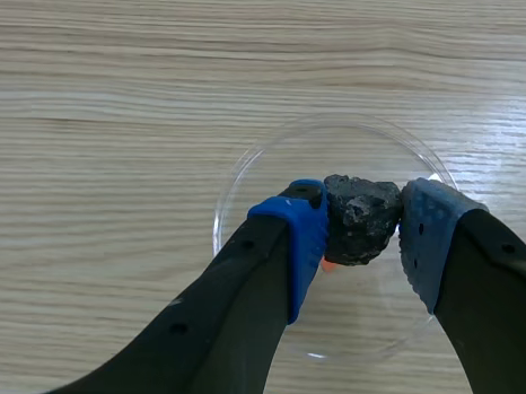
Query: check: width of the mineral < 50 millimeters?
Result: yes
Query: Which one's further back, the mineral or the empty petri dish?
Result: Of the mineral and the empty petri dish, the one with the larger depth is the empty petri dish.
